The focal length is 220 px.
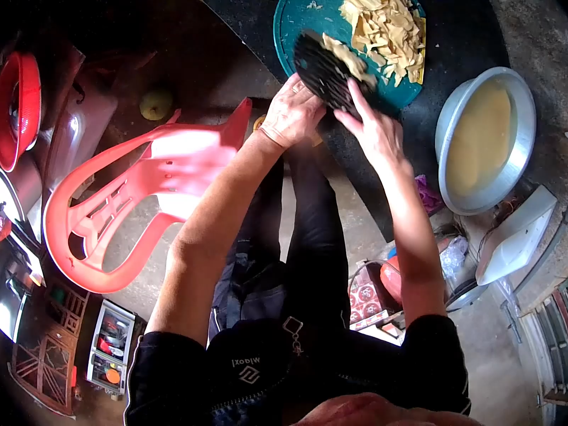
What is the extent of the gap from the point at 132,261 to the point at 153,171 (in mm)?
316

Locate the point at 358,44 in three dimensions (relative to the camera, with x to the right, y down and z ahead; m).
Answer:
(0.118, -0.275, 0.261)

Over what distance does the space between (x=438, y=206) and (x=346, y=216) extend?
0.97 m

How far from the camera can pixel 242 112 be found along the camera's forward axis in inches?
29.66

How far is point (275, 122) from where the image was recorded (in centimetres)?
32.1

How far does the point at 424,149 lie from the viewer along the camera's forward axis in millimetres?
418

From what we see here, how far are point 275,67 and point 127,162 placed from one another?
111.9cm

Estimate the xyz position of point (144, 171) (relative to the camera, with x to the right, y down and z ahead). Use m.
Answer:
(-0.482, -0.139, 0.629)

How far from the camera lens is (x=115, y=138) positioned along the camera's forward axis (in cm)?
95.9

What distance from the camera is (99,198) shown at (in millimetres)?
475

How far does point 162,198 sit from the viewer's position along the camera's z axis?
0.74 m

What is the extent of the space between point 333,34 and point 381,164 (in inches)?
9.00

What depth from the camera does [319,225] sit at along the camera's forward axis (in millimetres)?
588

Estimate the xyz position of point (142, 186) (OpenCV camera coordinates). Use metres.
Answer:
(-0.506, -0.094, 0.654)

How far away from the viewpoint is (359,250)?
165.5 cm

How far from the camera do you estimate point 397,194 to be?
0.31 m

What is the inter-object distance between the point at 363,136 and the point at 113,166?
1365mm
